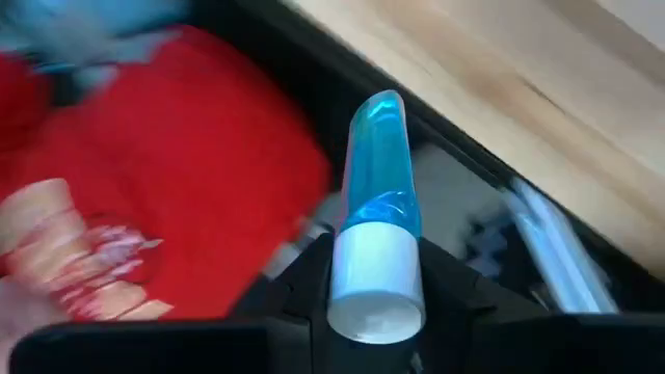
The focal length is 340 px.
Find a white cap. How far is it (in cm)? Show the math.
Location: (377, 305)
Edge pixels: (376, 222), (376, 343)
Apparent size = 343 - 222 = 121 px
Actual size ≈ 2.8 cm
Distance from the camera = focal length · actual size / apparent size = 340 · 2.8 / 121 = 7.9 cm
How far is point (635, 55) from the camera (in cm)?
15.1
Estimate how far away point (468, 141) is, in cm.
22.2
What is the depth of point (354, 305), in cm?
7.2
